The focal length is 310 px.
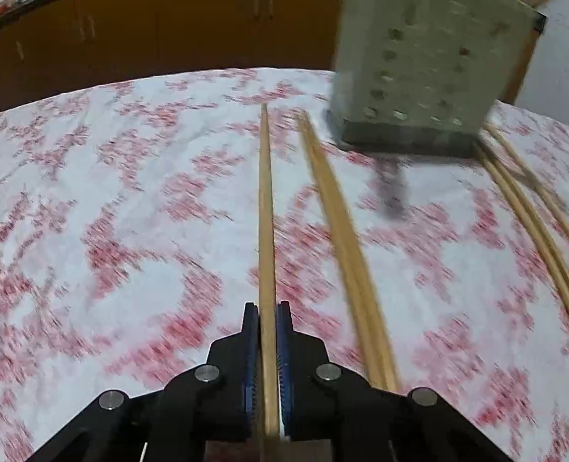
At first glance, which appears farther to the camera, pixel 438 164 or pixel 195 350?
pixel 438 164

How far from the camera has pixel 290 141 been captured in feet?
0.70

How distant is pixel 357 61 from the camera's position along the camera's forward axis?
16.5 cm

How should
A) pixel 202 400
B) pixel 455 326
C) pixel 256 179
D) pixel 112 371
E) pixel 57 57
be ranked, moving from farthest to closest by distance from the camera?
pixel 57 57
pixel 256 179
pixel 455 326
pixel 112 371
pixel 202 400

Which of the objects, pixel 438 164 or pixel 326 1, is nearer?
pixel 438 164

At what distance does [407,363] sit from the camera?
121 mm

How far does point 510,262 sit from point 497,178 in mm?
91

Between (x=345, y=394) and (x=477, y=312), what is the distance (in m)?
0.11

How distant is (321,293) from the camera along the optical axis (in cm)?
14.1

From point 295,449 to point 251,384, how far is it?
0.05m

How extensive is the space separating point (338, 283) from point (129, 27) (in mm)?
1387

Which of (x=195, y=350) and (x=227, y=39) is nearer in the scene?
(x=195, y=350)

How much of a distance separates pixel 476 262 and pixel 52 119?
37.4 centimetres

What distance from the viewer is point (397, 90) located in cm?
18.0

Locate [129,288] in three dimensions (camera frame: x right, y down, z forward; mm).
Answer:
(-74, 28, 133)

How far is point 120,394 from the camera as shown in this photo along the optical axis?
0.204 ft

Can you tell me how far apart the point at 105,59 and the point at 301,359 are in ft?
4.91

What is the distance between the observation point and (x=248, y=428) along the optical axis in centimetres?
6.2

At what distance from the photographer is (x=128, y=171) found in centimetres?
18.5

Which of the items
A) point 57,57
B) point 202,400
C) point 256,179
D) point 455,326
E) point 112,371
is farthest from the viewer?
point 57,57

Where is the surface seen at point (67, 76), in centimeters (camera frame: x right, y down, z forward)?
(-100.6, -73.8, 106.5)

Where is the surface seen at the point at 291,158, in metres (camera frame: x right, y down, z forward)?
(0.005, -0.048, 0.202)

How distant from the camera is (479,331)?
0.13 meters
